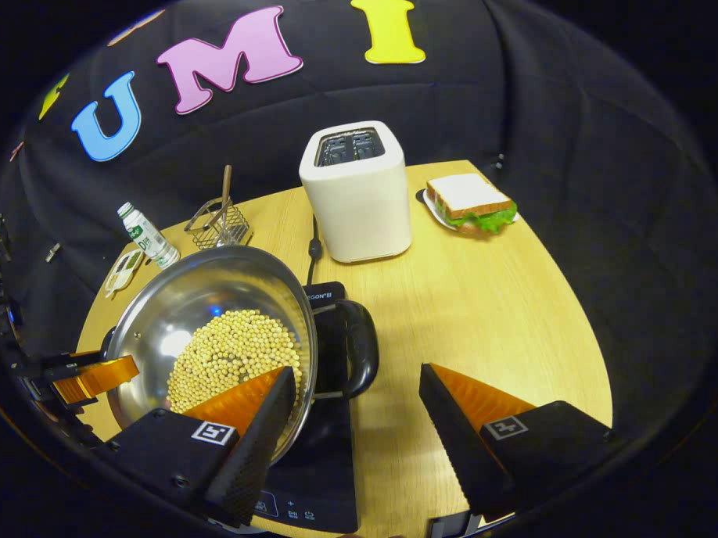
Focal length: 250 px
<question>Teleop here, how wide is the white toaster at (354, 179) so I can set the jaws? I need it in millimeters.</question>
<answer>It measures about 116 millimeters.</answer>
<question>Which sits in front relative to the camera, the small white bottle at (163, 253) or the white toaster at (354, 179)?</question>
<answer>The nearer one is the white toaster.</answer>
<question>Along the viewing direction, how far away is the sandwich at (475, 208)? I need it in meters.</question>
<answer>Close to 0.327 meters.</answer>
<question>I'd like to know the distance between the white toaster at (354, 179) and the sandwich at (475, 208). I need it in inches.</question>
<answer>roughly 7.4 inches</answer>
